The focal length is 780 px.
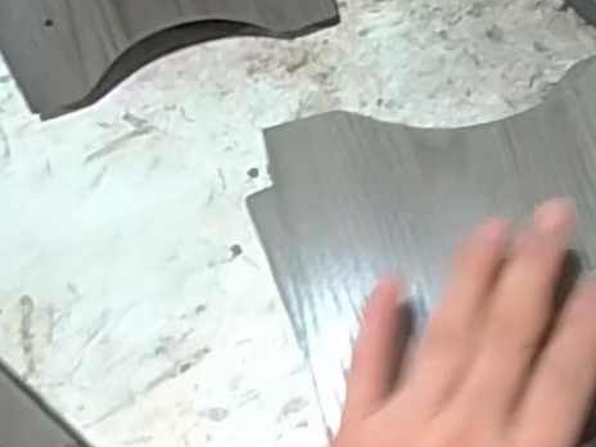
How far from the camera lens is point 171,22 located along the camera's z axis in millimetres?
498

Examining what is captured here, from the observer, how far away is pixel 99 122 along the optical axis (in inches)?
20.10

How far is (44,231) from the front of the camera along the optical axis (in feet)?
1.624

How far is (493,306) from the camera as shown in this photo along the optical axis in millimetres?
251

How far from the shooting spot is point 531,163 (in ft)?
1.026

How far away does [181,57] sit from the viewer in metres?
0.518

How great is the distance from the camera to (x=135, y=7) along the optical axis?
49.2 cm

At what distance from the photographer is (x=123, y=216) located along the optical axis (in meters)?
0.485

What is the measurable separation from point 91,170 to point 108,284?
0.242 feet

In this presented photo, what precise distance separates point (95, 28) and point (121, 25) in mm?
15

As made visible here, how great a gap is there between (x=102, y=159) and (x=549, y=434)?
34.5cm

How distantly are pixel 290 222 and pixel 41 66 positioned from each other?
0.244 m

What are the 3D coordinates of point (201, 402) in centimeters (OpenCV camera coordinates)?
(-4.9, 9.6, 43.7)

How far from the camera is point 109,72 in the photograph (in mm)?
505

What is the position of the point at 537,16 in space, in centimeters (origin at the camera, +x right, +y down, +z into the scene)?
(15.3, -13.3, 48.0)

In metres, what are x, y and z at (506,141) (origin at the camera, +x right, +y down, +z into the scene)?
(0.088, -0.034, 0.318)

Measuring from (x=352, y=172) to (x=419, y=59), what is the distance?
0.610 feet

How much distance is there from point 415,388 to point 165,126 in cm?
30.2
